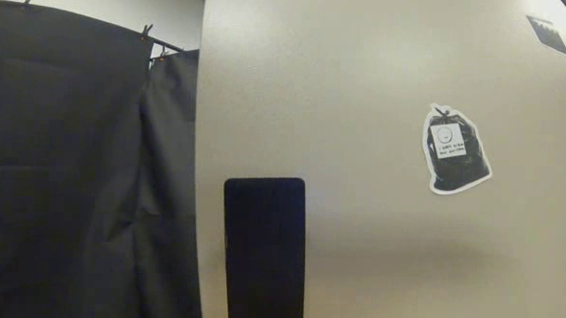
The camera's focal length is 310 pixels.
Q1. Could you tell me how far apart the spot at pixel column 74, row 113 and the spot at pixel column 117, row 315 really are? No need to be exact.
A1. 75 cm

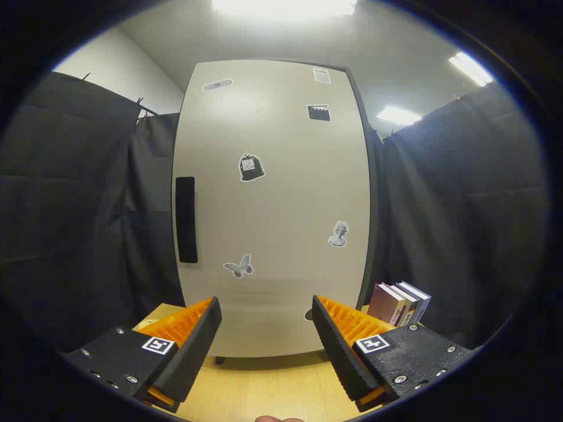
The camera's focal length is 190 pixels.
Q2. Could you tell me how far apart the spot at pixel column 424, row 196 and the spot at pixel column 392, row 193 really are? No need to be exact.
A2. 22 cm

